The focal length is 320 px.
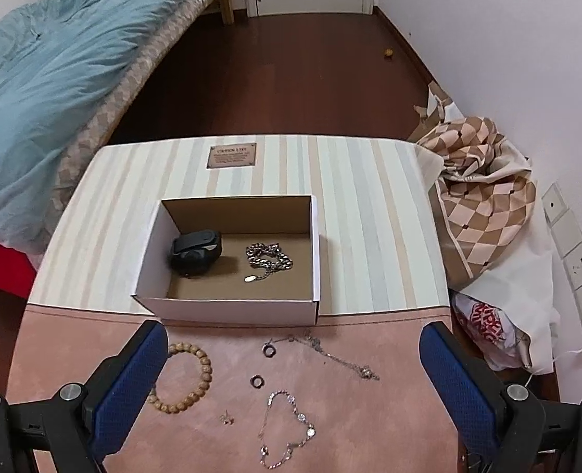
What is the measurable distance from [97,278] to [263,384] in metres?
0.26

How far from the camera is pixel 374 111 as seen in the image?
4.082ft

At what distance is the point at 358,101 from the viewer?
1.28 metres

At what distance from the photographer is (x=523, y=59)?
2.014 ft

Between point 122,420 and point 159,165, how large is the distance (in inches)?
18.67

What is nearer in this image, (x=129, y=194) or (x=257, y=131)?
(x=129, y=194)

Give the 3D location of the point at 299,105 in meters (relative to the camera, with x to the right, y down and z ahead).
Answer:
(0.036, -0.554, 1.280)

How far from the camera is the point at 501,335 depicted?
1.822 feet

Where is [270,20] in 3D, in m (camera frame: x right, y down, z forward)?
(-0.146, -1.543, 1.920)

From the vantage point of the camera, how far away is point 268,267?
1.214 feet

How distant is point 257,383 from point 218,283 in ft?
0.40

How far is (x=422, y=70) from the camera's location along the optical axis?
1.36 m

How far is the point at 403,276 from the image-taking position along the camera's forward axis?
0.36m

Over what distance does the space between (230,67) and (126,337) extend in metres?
1.56

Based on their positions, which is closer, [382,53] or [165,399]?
[165,399]

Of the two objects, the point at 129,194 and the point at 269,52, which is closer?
the point at 129,194

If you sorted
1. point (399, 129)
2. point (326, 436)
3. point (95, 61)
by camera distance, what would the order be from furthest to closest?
point (399, 129) → point (95, 61) → point (326, 436)

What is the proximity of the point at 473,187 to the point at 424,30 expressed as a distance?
3.427 feet

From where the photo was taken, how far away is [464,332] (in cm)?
72.1

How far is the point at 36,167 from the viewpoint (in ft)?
1.35

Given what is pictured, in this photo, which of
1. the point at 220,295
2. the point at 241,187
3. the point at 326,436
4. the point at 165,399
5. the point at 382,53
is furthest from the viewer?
the point at 382,53

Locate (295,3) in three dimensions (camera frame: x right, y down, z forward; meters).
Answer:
(0.033, -1.710, 1.912)

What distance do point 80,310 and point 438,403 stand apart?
441mm
